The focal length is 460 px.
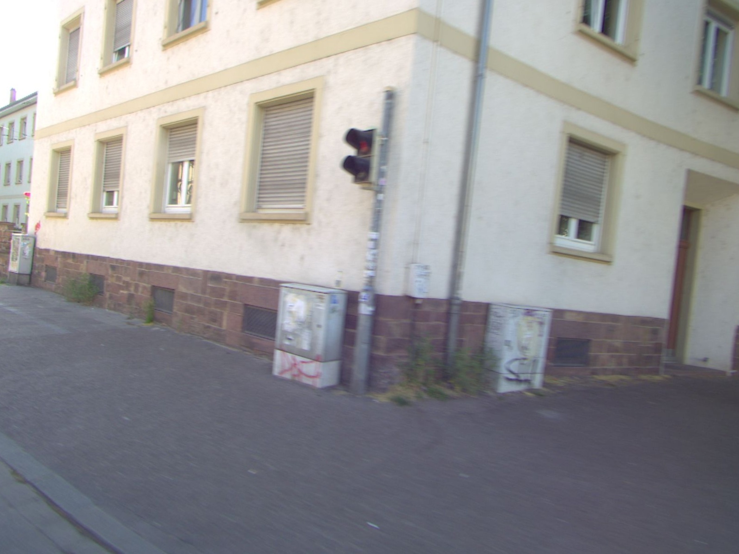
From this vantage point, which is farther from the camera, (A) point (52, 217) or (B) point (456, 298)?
(A) point (52, 217)

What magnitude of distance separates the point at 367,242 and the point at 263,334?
2.11 metres

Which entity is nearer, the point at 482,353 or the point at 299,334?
the point at 299,334

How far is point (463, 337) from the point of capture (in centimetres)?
570

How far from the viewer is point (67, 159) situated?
37.2 feet

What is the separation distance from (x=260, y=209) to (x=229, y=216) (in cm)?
61

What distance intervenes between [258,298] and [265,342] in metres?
0.60

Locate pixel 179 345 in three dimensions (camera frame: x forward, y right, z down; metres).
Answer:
(6.78, -2.87, 0.99)

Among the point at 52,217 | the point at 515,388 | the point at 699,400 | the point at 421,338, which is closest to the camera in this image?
the point at 421,338

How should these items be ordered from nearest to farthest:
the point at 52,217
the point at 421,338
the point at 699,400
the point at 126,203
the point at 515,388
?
the point at 421,338
the point at 515,388
the point at 699,400
the point at 126,203
the point at 52,217

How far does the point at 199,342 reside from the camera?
7.00 m

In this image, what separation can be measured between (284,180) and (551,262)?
13.0ft

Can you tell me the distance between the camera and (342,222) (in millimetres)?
5538

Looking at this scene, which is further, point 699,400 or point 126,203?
point 126,203

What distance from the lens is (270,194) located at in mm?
6563

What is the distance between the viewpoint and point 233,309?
21.8 ft

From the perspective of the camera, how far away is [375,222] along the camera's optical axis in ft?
16.4

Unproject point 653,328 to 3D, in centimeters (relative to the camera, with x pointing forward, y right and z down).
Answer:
(782, 479, 85)

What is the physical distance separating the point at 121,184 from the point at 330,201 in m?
5.69

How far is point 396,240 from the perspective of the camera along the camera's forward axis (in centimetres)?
508

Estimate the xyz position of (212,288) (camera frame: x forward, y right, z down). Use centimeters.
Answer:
(700, -244, 18)

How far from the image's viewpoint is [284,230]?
615 centimetres

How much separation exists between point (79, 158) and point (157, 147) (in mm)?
3577
